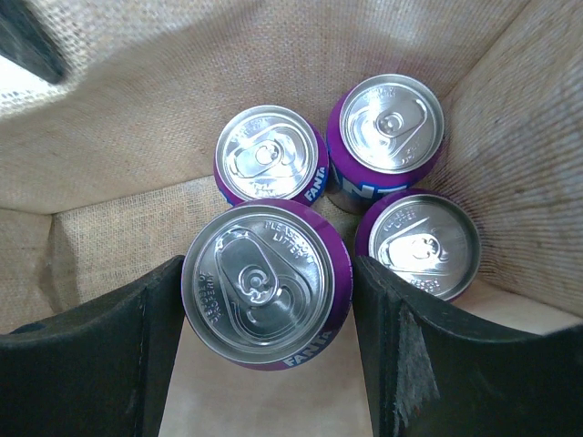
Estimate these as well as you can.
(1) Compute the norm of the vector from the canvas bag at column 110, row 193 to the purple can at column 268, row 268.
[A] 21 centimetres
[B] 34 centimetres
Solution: A
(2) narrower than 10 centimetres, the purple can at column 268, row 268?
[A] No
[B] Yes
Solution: B
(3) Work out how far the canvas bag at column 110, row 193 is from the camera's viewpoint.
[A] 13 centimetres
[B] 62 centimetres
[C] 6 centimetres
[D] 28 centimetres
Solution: D
